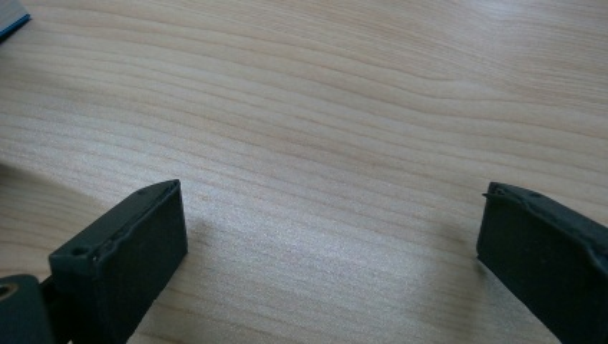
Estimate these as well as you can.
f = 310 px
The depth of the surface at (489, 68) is 5.4 inches.
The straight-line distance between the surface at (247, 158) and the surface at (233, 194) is 0.6 inches.
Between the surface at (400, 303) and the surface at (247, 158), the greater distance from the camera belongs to the surface at (247, 158).
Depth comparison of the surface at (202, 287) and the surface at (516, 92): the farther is the surface at (516, 92).
